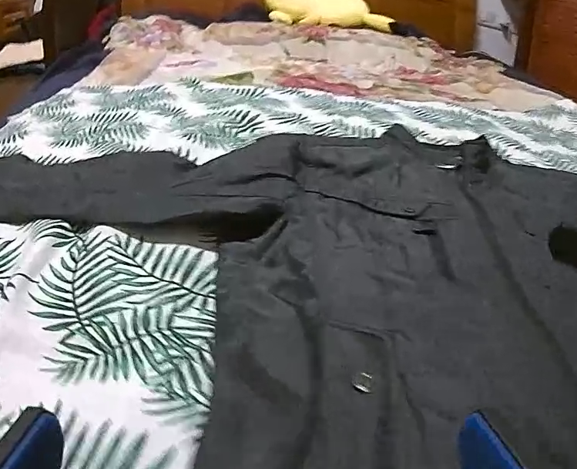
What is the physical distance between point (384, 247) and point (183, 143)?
1.066ft

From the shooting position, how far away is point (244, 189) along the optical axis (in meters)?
0.458

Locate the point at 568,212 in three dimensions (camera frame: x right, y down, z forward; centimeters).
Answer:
(35.6, -3.4, 52.9)

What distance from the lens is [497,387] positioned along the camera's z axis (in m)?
0.264

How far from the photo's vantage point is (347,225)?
0.437m

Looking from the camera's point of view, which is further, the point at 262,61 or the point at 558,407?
the point at 262,61

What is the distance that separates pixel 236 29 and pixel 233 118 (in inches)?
36.21

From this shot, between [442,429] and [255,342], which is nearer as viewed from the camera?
[442,429]

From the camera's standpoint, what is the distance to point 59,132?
2.162ft

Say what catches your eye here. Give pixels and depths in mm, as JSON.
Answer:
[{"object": "black jacket", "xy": [383, 457], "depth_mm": 215}]

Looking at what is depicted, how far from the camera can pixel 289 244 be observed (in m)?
0.400

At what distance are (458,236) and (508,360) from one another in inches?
7.51

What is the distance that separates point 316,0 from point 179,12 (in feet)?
1.643

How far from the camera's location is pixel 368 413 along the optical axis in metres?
0.247

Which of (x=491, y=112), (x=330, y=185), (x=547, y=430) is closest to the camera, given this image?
(x=547, y=430)

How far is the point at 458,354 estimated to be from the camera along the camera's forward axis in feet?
0.965

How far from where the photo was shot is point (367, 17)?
1582 mm

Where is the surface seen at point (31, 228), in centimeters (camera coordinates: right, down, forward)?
(-24.2, -1.0, 40.4)
